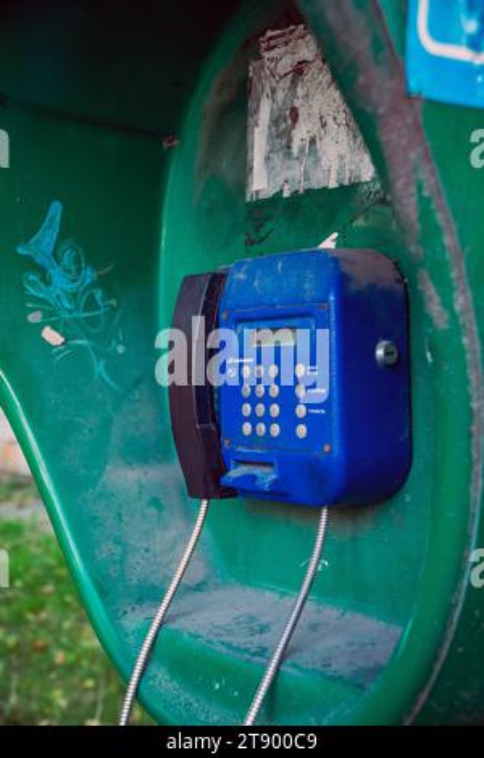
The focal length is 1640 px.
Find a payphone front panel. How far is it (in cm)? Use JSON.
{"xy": [317, 376], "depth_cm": 165.6}
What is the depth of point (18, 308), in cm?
196.5
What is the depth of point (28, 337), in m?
1.966
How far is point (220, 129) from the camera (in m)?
2.001
